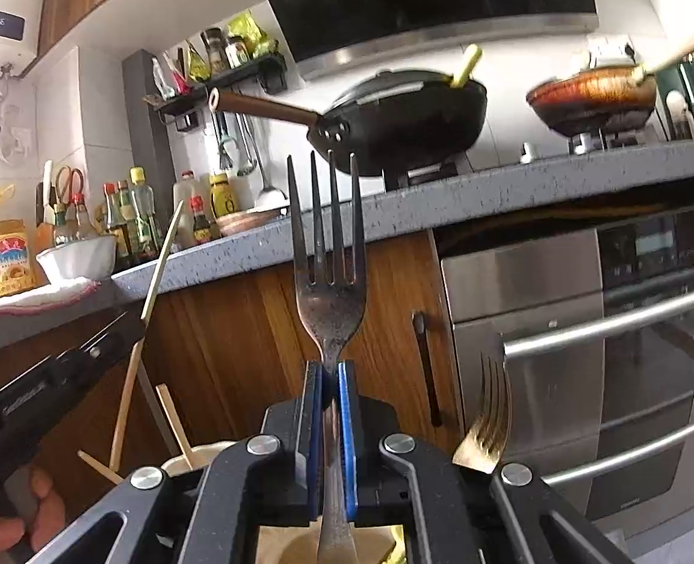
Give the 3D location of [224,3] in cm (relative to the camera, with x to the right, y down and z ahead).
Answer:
(-34.9, -82.9, 82.9)

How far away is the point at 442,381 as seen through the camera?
43.0 cm

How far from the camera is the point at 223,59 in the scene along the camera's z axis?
850mm

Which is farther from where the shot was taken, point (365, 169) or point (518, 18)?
point (518, 18)

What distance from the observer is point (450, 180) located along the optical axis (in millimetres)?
363

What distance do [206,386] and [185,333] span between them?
84 millimetres

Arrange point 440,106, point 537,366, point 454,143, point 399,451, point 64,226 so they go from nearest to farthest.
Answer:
point 399,451
point 537,366
point 440,106
point 454,143
point 64,226

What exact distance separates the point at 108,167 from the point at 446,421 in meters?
1.047

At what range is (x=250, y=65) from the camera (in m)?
0.851

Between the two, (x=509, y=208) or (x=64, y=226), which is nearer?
(x=509, y=208)

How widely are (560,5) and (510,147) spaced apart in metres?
0.467

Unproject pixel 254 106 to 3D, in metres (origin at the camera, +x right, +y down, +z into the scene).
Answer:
(-0.124, -0.243, 0.460)

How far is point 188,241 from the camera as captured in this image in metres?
0.914

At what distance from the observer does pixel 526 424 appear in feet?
1.382

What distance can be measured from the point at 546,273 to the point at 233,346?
0.407 metres

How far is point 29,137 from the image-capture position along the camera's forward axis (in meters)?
0.767

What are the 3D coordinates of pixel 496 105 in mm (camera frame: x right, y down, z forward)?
(404, -468, 854)

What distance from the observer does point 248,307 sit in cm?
46.3

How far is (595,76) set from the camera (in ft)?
1.570

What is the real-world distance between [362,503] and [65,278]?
735 mm

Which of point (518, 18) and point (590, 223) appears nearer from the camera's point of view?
point (590, 223)

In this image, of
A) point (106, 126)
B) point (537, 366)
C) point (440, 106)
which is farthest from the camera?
point (106, 126)

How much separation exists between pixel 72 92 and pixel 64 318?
0.829 metres
